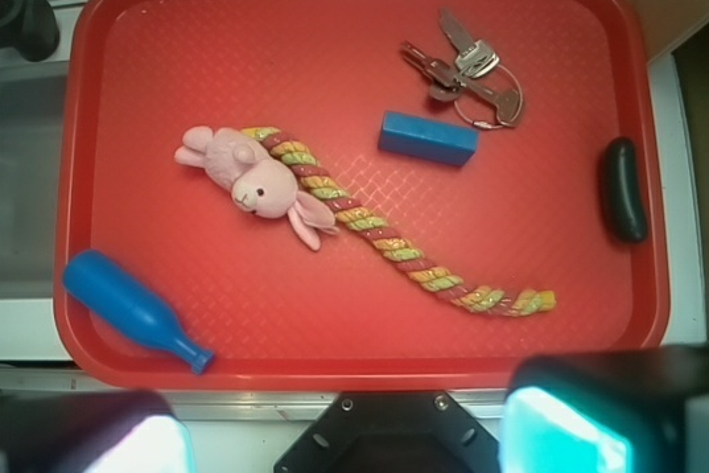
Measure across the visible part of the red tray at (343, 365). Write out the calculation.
Real span ≈ 40.2 cm
Opposite edges: (61, 173), (658, 173)
Apparent span = 658 − 61 = 597 px
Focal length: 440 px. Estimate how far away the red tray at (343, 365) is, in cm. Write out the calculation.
Distance from the camera = focal length × real span / apparent span = 440 × 40.2 / 597 = 29.6 cm
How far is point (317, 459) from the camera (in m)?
0.261
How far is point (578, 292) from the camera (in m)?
0.289
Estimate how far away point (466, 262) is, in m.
0.289
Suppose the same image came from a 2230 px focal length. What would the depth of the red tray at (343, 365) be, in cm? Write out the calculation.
Distance from the camera = focal length × real span / apparent span = 2230 × 40.2 / 597 = 150.2 cm
